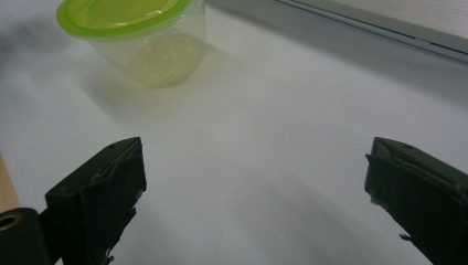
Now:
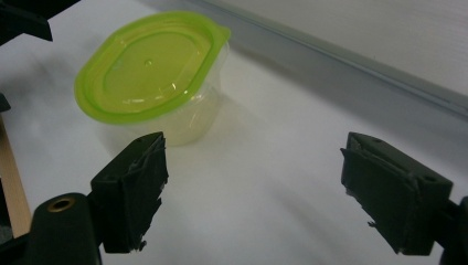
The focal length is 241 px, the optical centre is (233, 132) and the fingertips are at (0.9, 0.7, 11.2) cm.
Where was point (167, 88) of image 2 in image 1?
[151, 13]
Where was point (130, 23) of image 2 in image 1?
out of view
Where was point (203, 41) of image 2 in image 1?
out of view
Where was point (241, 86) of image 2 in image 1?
[225, 37]
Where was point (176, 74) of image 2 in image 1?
[161, 4]
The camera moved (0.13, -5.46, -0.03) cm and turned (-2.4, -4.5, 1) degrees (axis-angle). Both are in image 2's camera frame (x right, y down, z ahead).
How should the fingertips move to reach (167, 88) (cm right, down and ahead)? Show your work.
Match in image 1: (151, 13)
Lens distortion: small
Corrected for the turn = (151, 13) rotated by (2.4, 4.5, -1) degrees = (168, 4)
Parallax in y = 4 - 88 = -84 px
Pixels from centre = 4 - 132 = -128 px
Depth = (focal length * move down - pixels from centre * move ahead) / parallax = (241 * (-5.46) - (-128) * (-0.03)) / (-84) = (-1315.86 - 3.84) / (-84) = -1319.7 / (-84) = 15.7 cm
Right of the camera = (x - centre x) * depth / focal length = (167 - 233) * 15.7 / 241 = -4.3 cm
Down from the camera = (y - centre y) * depth / focal length = (88 - 132) * 15.7 / 241 = -2.9 cm
Offset = (right, down, depth) - fingertips = (-4.3, -2.9, 15.7) - (0.9, 0.7, 11.2) = (-5.2, -3.6, 4.5) cm
Would the fingertips close on that exact spot? no
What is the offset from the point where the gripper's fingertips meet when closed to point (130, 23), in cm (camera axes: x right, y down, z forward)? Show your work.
Match in image 1: out of view, so can't triangulate
Depth by eye ≈ 18.9 cm
Right of the camera = (x - centre x) * depth / focal length = (130 - 233) * 18.9 / 241 = -8.1 cm
Down from the camera = (y - centre y) * depth / focal length = (23 - 132) * 18.9 / 241 = -8.5 cm
Offset = (right, down, depth) - fingertips = (-8.1, -8.5, 18.9) - (0.9, 0.7, 11.2) = (-9.0, -9.2, 7.7) cm
Would the fingertips close on that exact spot? no
